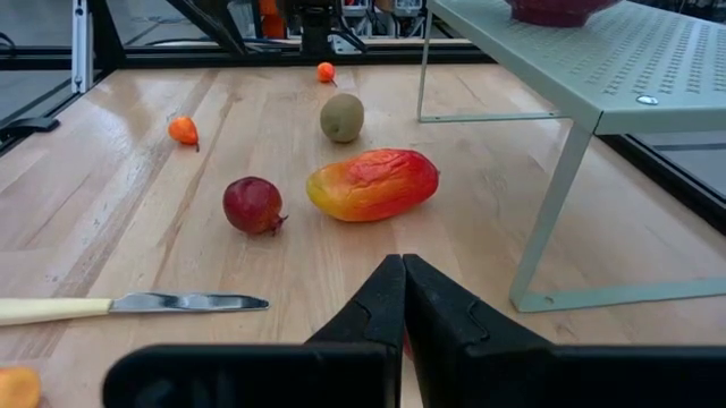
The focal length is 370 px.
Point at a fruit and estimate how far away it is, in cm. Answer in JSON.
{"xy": [364, 188], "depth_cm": 31.4}
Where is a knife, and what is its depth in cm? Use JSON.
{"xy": [20, 311], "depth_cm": 24.5}
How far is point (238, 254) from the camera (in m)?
0.304
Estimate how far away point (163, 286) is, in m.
0.275
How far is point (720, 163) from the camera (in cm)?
39.6
